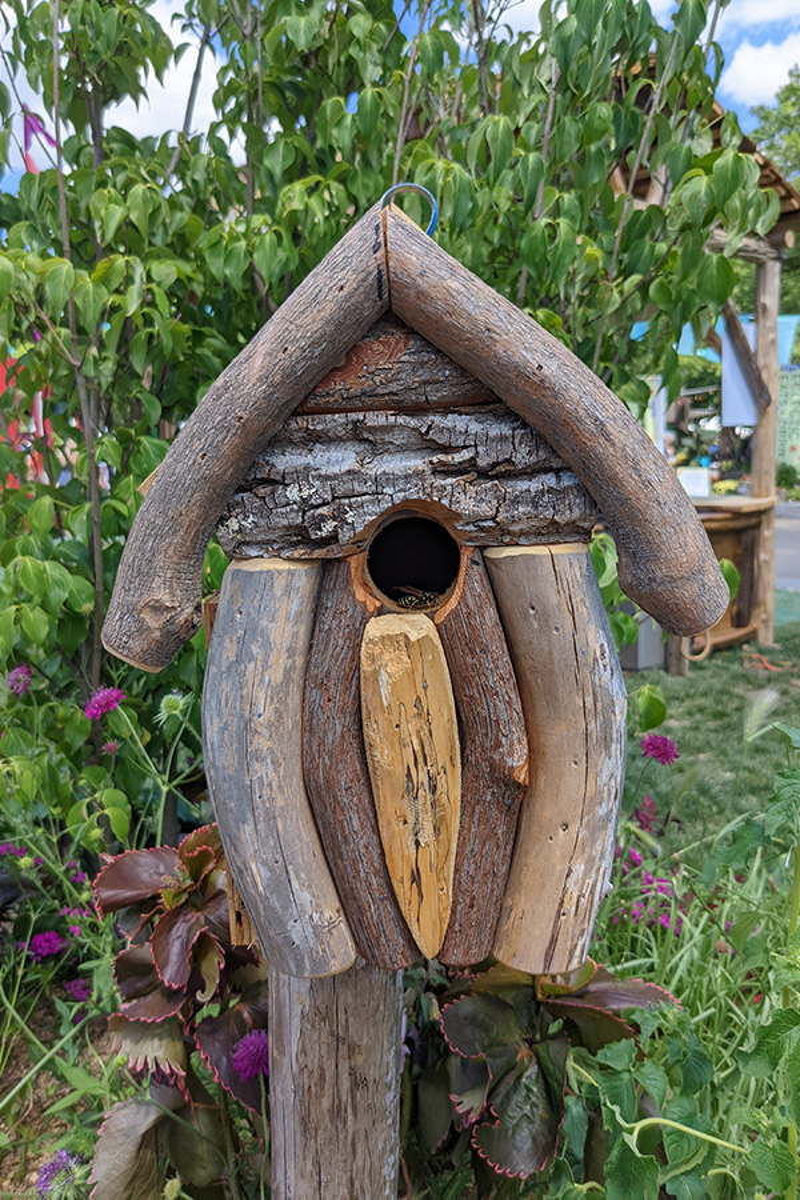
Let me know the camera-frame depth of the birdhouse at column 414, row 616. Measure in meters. 0.465 m
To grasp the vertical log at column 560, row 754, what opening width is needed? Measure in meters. 0.041 m
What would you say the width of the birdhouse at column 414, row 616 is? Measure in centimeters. 27.2 cm
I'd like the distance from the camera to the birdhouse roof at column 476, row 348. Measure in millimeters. 435 mm
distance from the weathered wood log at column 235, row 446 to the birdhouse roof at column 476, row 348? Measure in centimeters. 10.8 cm
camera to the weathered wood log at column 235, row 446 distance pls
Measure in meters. 0.444 m
